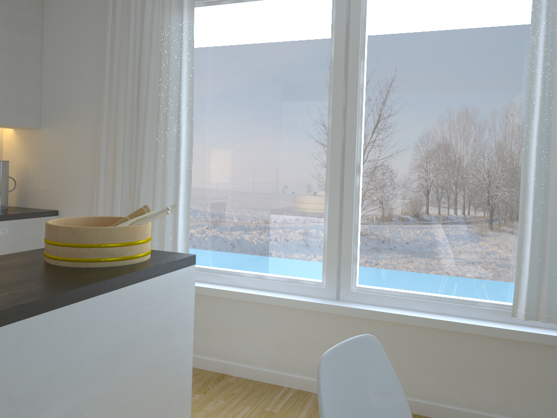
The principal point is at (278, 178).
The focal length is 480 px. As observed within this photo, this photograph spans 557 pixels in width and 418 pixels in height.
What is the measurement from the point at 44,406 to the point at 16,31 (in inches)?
117

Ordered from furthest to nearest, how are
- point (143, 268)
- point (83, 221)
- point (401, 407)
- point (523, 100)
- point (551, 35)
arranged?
point (523, 100) → point (551, 35) → point (83, 221) → point (143, 268) → point (401, 407)

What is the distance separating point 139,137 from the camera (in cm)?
317

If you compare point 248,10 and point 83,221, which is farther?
point 248,10

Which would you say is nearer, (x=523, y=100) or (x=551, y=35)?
(x=551, y=35)

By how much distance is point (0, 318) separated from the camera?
3.73ft

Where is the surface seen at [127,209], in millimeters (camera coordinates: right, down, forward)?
(-1020, 210, 3241)

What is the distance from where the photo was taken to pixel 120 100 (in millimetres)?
3259

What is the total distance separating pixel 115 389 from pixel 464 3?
2.48m

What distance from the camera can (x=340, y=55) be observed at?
112 inches

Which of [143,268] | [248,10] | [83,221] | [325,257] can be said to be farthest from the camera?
[248,10]

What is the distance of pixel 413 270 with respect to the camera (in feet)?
8.93

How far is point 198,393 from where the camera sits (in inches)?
109

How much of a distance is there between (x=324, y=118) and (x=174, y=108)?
983 mm

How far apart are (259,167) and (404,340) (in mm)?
1329

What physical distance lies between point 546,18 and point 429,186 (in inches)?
39.4

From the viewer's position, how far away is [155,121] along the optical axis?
3149mm

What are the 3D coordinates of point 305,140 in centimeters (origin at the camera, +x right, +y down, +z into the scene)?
(17, -24, 295)

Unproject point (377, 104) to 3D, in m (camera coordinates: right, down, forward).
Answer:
(0.58, -0.43, 2.79)

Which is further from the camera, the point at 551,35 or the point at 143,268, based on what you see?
the point at 551,35

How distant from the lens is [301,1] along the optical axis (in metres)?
2.96

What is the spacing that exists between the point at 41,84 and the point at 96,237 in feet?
8.10

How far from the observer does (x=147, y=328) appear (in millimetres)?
1671
